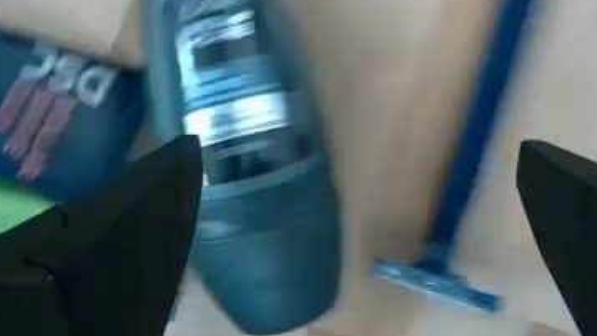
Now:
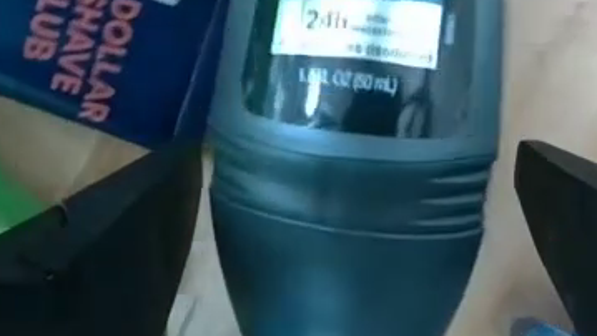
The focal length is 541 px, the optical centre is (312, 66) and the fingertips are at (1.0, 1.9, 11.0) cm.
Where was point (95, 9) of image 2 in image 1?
[45, 101]
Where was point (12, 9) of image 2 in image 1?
out of view
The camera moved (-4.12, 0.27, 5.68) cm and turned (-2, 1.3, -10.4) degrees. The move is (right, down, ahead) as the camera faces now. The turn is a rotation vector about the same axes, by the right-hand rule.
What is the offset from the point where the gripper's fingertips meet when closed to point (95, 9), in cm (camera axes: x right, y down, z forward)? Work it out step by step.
In image 1: (45, 101)
Lens distortion: small
Corrected for the turn = (45, 101) rotated by (2, -1.3, 10.4) degrees = (29, 32)
Shift in x = 29 - 95 = -66 px
Pixels from centre = 29 - 312 = -283 px
Depth = (focal length * move right - pixels from centre * move ahead) / shift = (541 * (-4.12) - (-283) * 5.68) / (-66) = (-2228.92 - (-1607.44)) / (-66) = -621.48 / (-66) = 9.4 cm
Right of the camera = (x - centre x) * depth / focal length = (95 - 312) * 9.4 / 541 = -3.8 cm
Down from the camera = (y - centre y) * depth / focal length = (9 - 66) * 9.4 / 541 = -1.0 cm
From the fingertips = (right, down, depth) - fingertips = (-3.8, -1.0, 9.4) - (1.0, 1.9, 11.0) = (-4.8, -2.9, -1.6) cm
Between the fingers? no
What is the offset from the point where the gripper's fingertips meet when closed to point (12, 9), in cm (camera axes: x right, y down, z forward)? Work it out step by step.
In image 1: out of view, so can't triangulate
Estimated depth ~ 9.1 cm
Right of the camera = (x - centre x) * depth / focal length = (12 - 312) * 9.1 / 541 = -5.0 cm
Down from the camera = (y - centre y) * depth / focal length = (9 - 66) * 9.1 / 541 = -1.0 cm
From the fingertips = (right, down, depth) - fingertips = (-5.0, -1.0, 9.1) - (1.0, 1.9, 11.0) = (-6.0, -2.9, -1.9) cm
Between the fingers? no
